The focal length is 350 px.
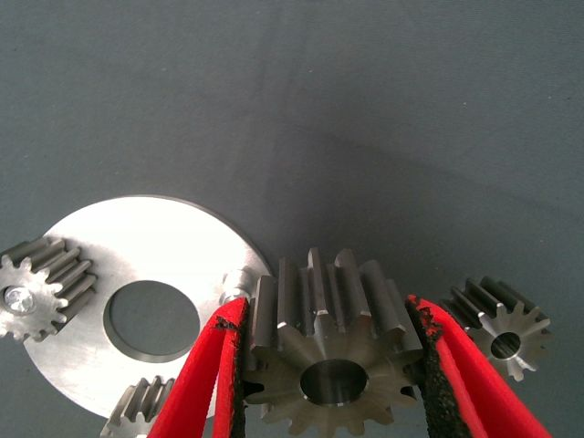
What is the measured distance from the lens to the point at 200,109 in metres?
0.169

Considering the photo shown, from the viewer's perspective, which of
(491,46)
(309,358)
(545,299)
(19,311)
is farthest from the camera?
(545,299)

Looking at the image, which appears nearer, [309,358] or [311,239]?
[309,358]

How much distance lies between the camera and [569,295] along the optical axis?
0.692 ft

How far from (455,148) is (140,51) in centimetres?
16.3

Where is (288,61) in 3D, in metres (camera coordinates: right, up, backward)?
(-0.004, 0.073, -0.167)

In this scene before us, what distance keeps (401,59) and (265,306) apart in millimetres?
143

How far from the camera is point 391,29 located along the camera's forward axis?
16.6cm

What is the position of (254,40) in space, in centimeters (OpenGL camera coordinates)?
(-2.0, 8.1, -16.3)

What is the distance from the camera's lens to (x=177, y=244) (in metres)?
0.179

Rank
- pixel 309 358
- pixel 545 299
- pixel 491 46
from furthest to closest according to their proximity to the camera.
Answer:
pixel 545 299, pixel 491 46, pixel 309 358

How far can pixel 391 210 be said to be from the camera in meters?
0.190

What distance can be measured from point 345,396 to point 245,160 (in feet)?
0.405

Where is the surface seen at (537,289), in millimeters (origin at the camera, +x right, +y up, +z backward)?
(145, -45, -209)

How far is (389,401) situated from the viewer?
0.272 ft

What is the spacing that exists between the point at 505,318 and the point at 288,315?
0.144m

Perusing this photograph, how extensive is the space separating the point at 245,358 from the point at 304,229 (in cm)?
11.5

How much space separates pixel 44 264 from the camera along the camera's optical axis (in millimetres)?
156

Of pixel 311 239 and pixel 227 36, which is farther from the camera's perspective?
pixel 311 239

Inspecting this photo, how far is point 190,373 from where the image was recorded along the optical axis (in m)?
0.068

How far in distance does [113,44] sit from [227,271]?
121 millimetres

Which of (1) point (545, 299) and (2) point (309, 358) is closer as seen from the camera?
(2) point (309, 358)

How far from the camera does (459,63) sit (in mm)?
173
